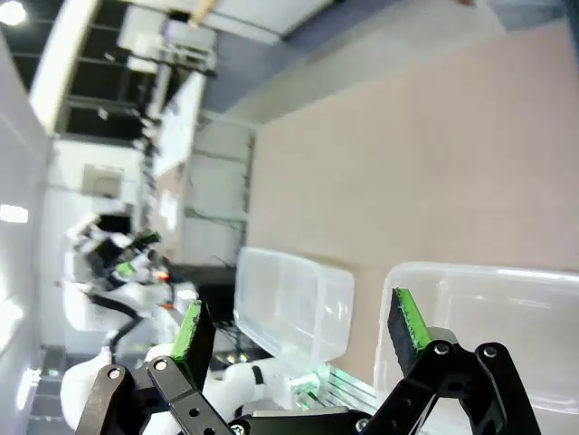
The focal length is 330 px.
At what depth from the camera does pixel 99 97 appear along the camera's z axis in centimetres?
383.7

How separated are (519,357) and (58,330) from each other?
5418 millimetres

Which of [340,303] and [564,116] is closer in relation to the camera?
[564,116]

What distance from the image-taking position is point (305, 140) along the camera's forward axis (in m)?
0.773

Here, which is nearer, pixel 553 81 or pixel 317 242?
pixel 553 81

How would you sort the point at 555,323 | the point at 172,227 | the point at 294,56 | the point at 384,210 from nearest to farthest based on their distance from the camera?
the point at 555,323 < the point at 384,210 < the point at 172,227 < the point at 294,56

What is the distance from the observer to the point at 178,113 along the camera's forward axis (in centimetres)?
189.9

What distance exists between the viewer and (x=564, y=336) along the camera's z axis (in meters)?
0.278

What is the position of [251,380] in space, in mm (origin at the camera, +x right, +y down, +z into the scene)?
(-102, 406, 785)

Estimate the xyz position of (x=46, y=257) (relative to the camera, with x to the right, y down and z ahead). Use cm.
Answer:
(-352.0, 49.1, 381.2)

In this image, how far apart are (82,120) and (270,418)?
195.66 inches

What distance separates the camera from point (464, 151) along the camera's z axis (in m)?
0.427

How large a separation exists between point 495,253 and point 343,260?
308mm

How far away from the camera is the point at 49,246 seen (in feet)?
12.543

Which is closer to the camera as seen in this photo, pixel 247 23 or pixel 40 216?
pixel 247 23

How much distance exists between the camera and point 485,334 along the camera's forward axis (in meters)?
0.374

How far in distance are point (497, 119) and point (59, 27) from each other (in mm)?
5157

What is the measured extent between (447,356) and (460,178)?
40.7cm

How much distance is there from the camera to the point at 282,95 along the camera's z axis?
244.0 cm

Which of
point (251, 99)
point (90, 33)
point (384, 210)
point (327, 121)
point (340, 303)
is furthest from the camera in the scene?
point (90, 33)

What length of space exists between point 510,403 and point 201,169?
2.762 metres

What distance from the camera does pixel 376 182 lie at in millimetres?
575

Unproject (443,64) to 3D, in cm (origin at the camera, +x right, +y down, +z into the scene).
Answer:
(25.2, -26.0, 45.3)
